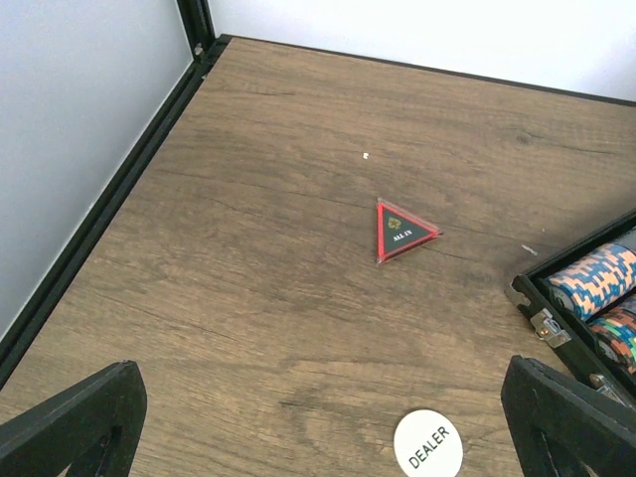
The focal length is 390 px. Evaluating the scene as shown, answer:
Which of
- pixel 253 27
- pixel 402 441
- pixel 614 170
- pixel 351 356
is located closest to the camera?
pixel 402 441

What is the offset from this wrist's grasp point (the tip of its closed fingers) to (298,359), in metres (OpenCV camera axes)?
(-0.019, 0.056, 0.205)

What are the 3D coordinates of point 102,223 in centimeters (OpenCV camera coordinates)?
(-21.7, -1.9, 38.2)

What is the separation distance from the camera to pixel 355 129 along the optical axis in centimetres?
43.0

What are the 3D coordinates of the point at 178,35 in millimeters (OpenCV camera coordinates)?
(-195, -281, 524)

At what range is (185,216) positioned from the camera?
1.207 feet

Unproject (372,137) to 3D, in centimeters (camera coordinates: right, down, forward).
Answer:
(5.5, -11.4, 42.4)

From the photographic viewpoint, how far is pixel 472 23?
17.88 inches

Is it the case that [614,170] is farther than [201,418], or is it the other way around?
[614,170]

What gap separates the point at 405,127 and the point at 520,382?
38.4 centimetres

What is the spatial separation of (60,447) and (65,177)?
0.401 m

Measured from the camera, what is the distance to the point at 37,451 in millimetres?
61

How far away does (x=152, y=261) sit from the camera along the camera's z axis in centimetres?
34.2

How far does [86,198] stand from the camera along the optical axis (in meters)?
0.427

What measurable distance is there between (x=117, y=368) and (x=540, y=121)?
0.490m

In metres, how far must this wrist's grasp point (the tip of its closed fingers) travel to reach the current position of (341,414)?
0.205

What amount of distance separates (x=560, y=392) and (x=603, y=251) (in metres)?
0.294

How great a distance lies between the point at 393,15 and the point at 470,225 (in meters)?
0.286

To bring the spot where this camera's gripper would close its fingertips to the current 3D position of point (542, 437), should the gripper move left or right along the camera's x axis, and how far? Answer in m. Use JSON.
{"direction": "right", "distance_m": 0.046}

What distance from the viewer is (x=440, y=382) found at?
0.292 m

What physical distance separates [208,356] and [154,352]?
42mm

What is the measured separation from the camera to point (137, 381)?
3.68 inches

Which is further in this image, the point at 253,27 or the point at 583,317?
the point at 253,27

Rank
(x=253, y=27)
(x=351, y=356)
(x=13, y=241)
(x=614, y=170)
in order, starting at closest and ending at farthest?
(x=351, y=356) → (x=13, y=241) → (x=614, y=170) → (x=253, y=27)

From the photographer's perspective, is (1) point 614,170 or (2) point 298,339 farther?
(1) point 614,170

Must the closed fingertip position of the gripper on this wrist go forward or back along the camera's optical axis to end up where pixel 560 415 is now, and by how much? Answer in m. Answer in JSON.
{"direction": "back", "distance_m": 0.022}

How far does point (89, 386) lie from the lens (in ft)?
0.253
